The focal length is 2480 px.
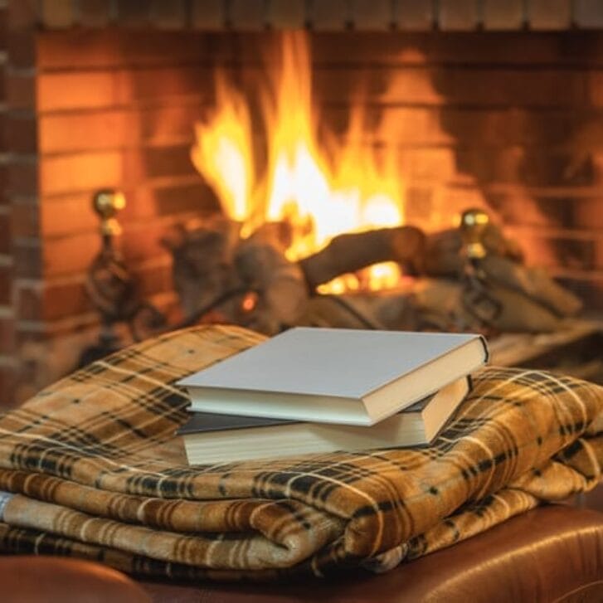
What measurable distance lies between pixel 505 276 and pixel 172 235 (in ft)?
1.95

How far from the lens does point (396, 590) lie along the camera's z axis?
1471 mm

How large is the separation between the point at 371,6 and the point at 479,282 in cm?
42

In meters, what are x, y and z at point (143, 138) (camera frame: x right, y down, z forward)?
(-0.26, -0.27, 4.05)

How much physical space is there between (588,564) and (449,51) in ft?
7.30

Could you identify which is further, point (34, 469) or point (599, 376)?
point (599, 376)

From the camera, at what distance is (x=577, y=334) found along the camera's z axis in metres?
3.62

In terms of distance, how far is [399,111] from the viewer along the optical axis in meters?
3.92

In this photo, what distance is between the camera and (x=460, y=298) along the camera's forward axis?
11.7 ft

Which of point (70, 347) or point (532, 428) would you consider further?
point (70, 347)

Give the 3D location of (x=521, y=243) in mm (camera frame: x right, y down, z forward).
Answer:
(337, -89, 3807)

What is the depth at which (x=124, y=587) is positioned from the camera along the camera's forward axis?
1.19m

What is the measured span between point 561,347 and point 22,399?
863 mm

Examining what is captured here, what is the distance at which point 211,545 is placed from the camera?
58.9 inches

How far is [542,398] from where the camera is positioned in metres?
1.69

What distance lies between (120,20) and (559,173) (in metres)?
0.70

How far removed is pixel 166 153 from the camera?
13.6 ft

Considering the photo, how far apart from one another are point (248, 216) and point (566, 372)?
72 centimetres

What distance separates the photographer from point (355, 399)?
1.50 metres

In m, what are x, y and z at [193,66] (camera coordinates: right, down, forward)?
(-0.18, -0.39, 4.16)
